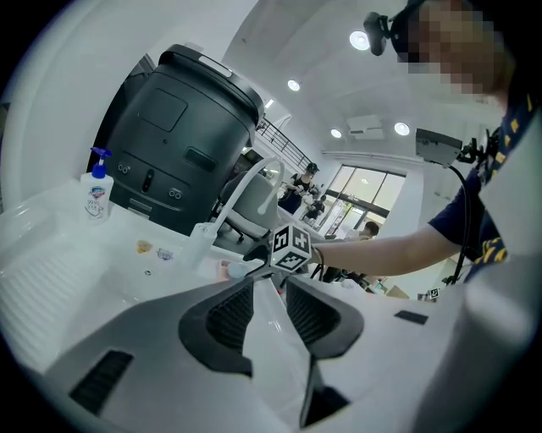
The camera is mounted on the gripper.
what depth is the dark bulky machine at
Roughly is fine. Reply in plain English.
=> That's 34 cm.
Which is the more distant of pixel column 280, row 211 and pixel column 278, row 299? Reply in plain English.
=> Pixel column 280, row 211 is the farther one.
Estimate how far from the lens pixel column 184, row 214 is. Roughly is fine. Reply in plain English.
=> 47 cm, roughly.
